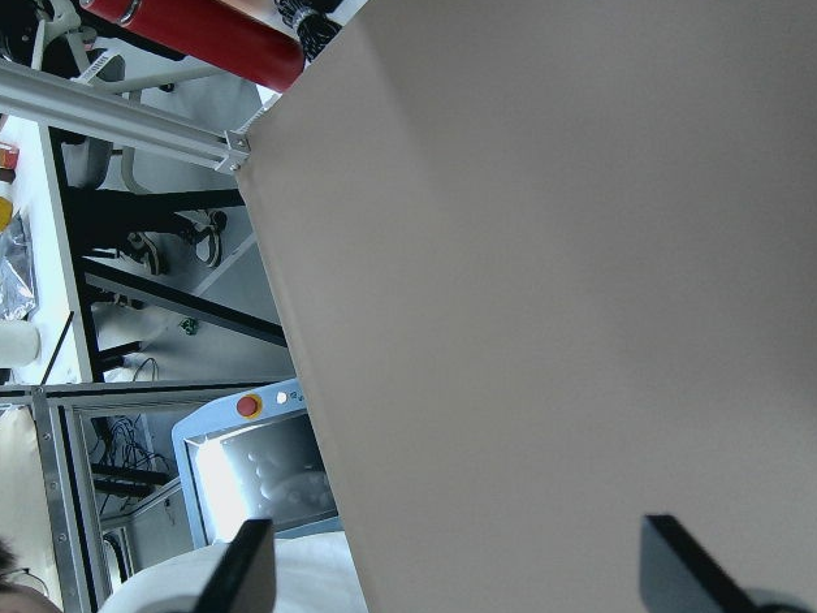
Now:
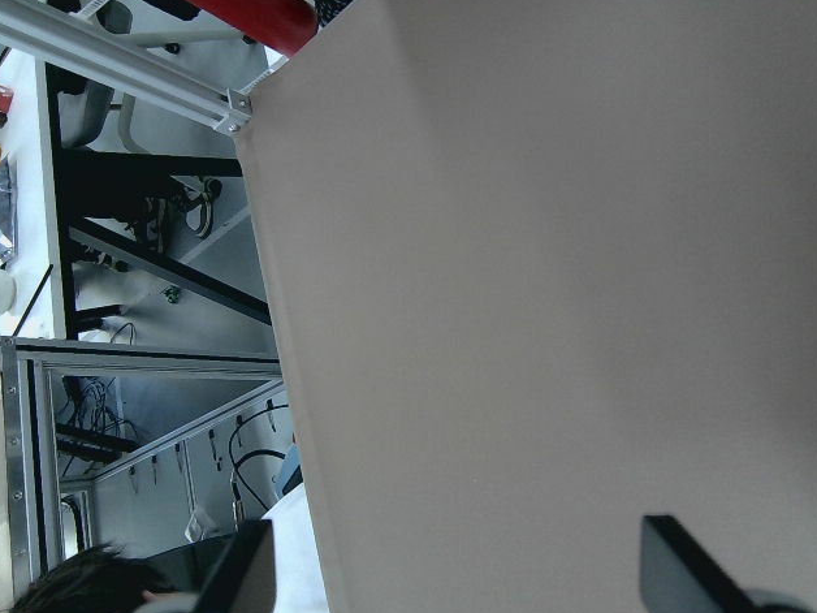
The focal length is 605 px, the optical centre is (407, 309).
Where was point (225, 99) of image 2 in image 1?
[224, 141]
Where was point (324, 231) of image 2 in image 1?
[329, 256]
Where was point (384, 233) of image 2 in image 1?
[386, 253]
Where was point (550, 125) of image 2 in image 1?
[533, 136]
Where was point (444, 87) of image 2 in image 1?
[429, 109]
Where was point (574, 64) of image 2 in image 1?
[550, 76]
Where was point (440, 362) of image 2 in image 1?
[451, 371]
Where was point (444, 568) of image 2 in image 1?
[475, 568]
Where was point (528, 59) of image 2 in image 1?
[506, 75]
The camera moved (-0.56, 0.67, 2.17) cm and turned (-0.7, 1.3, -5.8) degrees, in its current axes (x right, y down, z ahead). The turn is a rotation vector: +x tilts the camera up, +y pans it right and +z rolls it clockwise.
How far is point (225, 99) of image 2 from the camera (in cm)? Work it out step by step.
Same point in image 1: (224, 141)
Lens distortion: small
Corrected for the turn = (224, 141) rotated by (0.7, -1.3, 5.8) degrees = (227, 113)
Shift in y = 113 − 99 = 14 px
Pixels from centre = 113 − 309 = -196 px
Depth = (focal length × move down − pixels from centre × move ahead) / shift = (605 × 0.67 − (-196) × 2.17) / 14 = (405.35 − (-425.32)) / 14 = 830.67 / 14 = 59.3 cm
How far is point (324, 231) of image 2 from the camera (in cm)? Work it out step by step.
Same point in image 1: (329, 256)
Lens distortion: small
Corrected for the turn = (329, 256) rotated by (0.7, -1.3, 5.8) degrees = (321, 240)
Shift in y = 240 − 231 = 9 px, too small to triangulate
Depth ≈ 56.9 cm
